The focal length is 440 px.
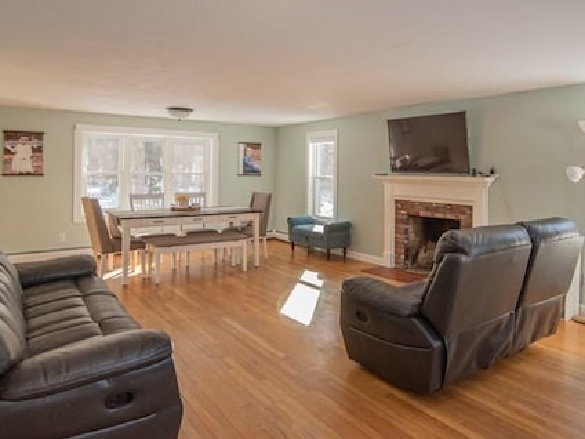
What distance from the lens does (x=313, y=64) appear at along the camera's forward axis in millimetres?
3625

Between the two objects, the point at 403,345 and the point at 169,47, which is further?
the point at 169,47

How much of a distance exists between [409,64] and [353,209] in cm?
356

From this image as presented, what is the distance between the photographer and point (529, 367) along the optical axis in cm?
307

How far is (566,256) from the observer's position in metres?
3.08

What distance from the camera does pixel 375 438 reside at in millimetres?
2322

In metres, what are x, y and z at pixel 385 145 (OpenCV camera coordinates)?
(1.36, -1.07, 6.27)

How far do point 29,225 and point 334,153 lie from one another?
185 inches

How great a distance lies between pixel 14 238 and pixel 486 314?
22.0 ft

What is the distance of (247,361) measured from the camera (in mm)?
3320

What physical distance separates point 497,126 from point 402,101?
1.21 m

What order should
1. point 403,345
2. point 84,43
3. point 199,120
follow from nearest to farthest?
point 403,345 → point 84,43 → point 199,120

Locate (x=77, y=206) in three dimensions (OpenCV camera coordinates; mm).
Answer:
(-3282, -220, 7197)

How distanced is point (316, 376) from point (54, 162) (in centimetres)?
576

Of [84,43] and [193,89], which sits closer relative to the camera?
[84,43]

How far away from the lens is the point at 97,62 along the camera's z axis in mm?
3841

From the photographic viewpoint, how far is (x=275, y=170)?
29.4 ft

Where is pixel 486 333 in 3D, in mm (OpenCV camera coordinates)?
(1253, 732, 2809)

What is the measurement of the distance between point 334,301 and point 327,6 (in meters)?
3.10

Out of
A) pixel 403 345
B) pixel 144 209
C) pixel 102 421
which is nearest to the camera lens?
pixel 102 421

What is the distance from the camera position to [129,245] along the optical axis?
18.1 ft

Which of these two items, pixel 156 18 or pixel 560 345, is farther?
pixel 560 345

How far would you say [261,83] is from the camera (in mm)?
4496
